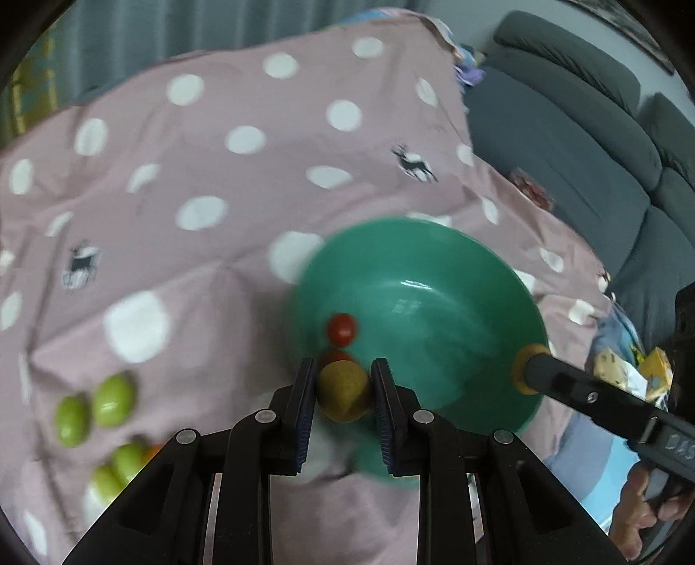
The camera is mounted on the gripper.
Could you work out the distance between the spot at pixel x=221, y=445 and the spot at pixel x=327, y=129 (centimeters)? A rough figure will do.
53 centimeters
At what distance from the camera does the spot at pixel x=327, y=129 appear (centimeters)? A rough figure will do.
45 centimeters
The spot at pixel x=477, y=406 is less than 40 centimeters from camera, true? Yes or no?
yes
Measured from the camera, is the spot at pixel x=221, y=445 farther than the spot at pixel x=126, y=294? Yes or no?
no
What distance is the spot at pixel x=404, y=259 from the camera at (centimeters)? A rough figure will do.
26 centimeters
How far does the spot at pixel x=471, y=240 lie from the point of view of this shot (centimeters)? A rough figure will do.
23 centimeters
